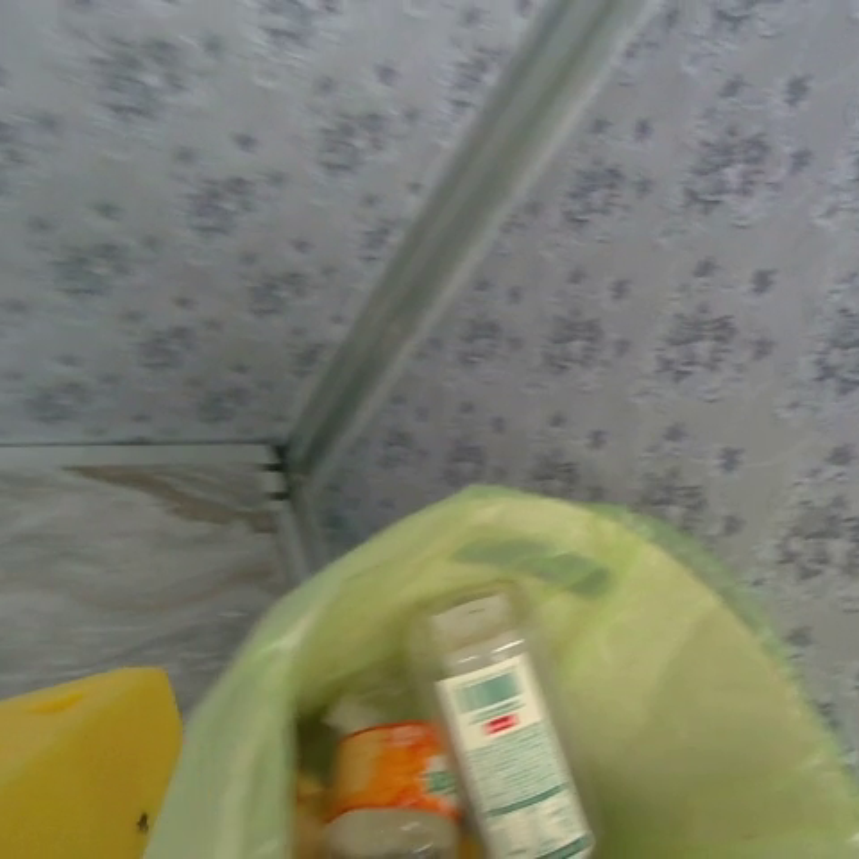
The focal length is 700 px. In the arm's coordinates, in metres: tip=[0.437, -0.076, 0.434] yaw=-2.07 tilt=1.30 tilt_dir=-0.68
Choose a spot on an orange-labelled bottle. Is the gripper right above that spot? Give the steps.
Orange-labelled bottle: at (385, 768)
Where the gripper would land: below the picture
Gap right in the picture ≈ 0.079 m
Gap up in the picture ≈ 0.084 m
Picture right, in the arm's axes = (cos(yaw), sin(yaw)) = (cos(-2.07), sin(-2.07)) = (-0.479, -0.878)
Picture up, in the arm's axes = (-sin(yaw), cos(yaw)) = (0.878, -0.479)
Move = gap right * picture right + gap up * picture up = 0.079 * (-0.479, -0.878) + 0.084 * (0.878, -0.479) = (0.036, -0.110) m
New position = tip + move = (0.437, -0.076) + (0.036, -0.110) = (0.473, -0.186) m
Length of the move = sqrt(0.036^2 + (-0.110)^2) = 0.116 m
Lined up (within 0.02 m)? 0.116 >= 0.02, so no
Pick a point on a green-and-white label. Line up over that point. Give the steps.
Green-and-white label: at (505, 734)
Where the gripper would land: below the picture
Gap right in the picture ≈ 0.106 m
Gap up in the picture ≈ 0.083 m
Picture right, in the arm's axes = (cos(yaw), sin(yaw)) = (cos(-2.07), sin(-2.07)) = (-0.479, -0.878)
Picture up, in the arm's axes = (-sin(yaw), cos(yaw)) = (0.878, -0.479)
Move = gap right * picture right + gap up * picture up = 0.106 * (-0.479, -0.878) + 0.083 * (0.878, -0.479) = (0.022, -0.133) m
New position = tip + move = (0.437, -0.076) + (0.022, -0.133) = (0.459, -0.209) m
Length of the move = sqrt(0.022^2 + (-0.133)^2) = 0.135 m
Lined up before moving (within 0.02 m)? 0.135 >= 0.02, so no
